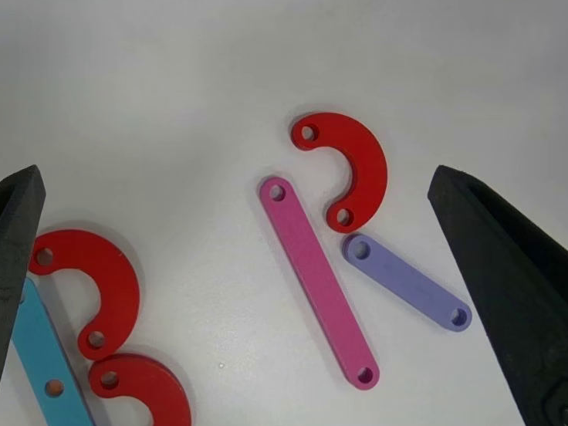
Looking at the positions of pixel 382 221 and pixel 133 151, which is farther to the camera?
pixel 382 221

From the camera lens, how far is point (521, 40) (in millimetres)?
324

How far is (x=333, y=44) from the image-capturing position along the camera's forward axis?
29.0 cm

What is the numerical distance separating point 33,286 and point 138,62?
0.13m

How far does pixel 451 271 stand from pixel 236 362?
0.14m

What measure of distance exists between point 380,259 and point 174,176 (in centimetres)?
12.4

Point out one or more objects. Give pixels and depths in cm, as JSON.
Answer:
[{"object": "blue strip", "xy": [53, 385], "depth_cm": 23.9}]

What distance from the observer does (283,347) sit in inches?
11.11

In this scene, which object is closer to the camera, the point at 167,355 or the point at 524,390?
the point at 524,390

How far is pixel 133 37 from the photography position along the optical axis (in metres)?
0.26

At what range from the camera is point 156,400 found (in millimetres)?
254

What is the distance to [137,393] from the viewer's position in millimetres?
252

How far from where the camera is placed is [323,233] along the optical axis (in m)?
0.29

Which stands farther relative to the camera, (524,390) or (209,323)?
(209,323)

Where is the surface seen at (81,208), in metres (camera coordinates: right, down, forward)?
(-0.107, -0.002, 0.249)

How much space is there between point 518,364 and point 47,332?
21.3 centimetres

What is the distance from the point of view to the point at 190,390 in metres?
0.27

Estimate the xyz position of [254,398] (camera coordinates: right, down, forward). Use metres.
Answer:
(-0.017, 0.102, 0.277)
